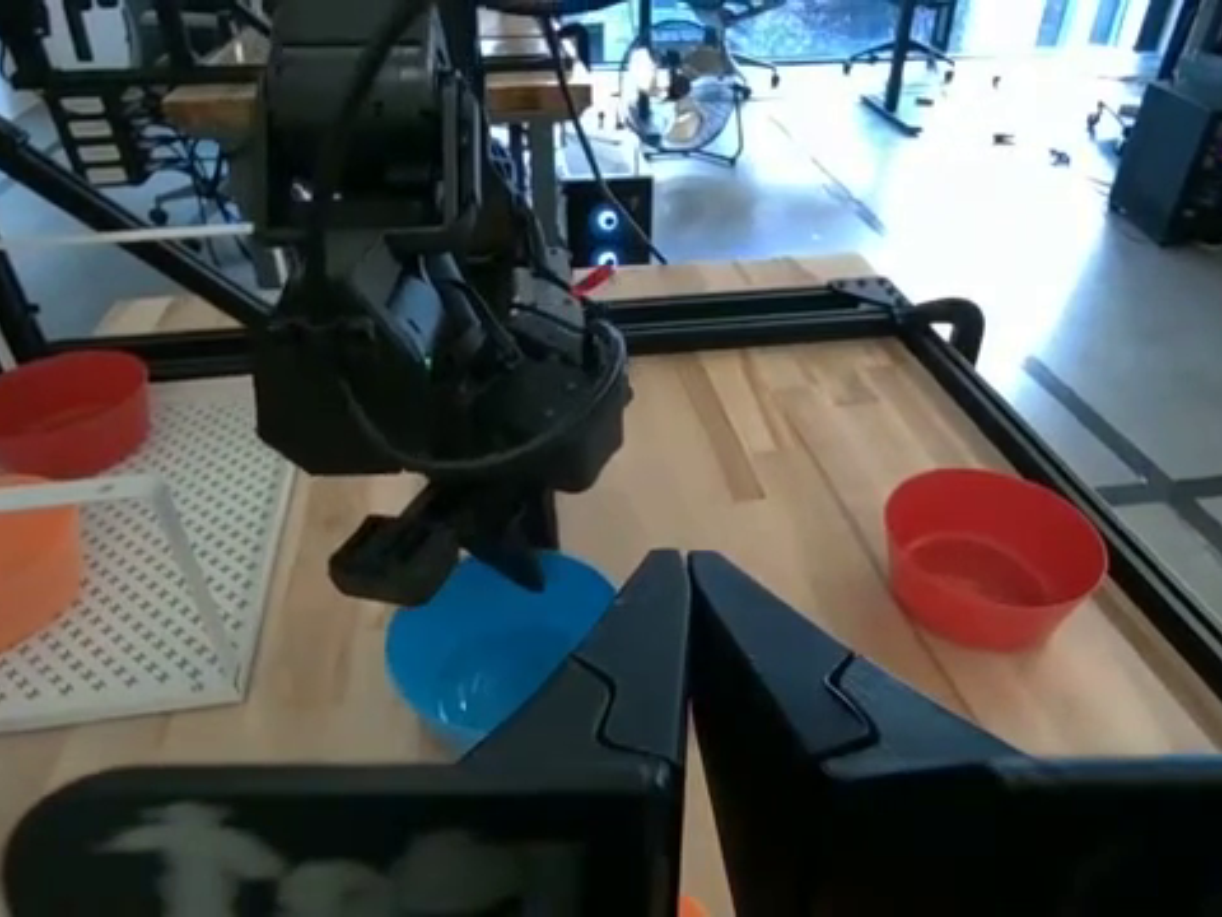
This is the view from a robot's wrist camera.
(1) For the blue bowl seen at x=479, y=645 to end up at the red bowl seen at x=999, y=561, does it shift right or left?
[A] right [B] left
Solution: [A] right
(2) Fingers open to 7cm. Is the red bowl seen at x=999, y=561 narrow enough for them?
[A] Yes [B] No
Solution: [B] No
